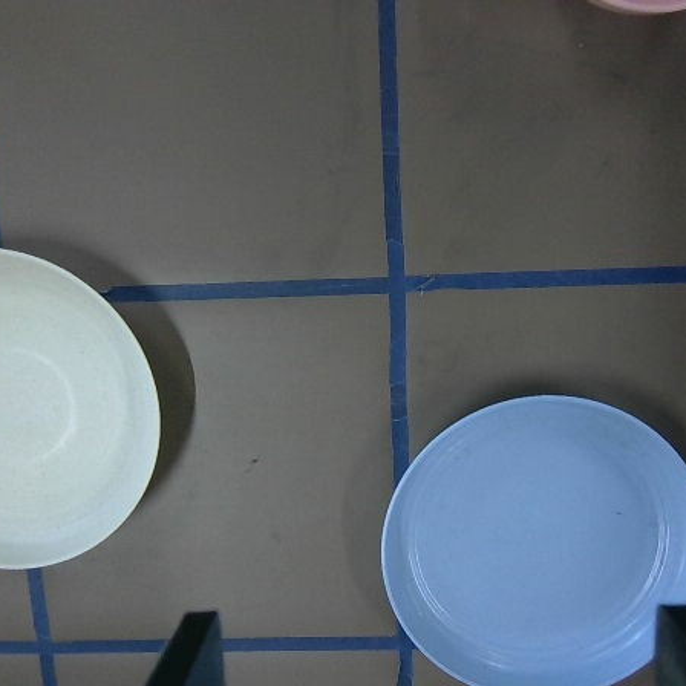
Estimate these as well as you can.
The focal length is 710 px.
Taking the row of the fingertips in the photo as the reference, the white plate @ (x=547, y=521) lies above it.
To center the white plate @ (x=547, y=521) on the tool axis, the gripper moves 0.094 meters right and 0.074 meters down.
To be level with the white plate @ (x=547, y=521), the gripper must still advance 0.292 meters.
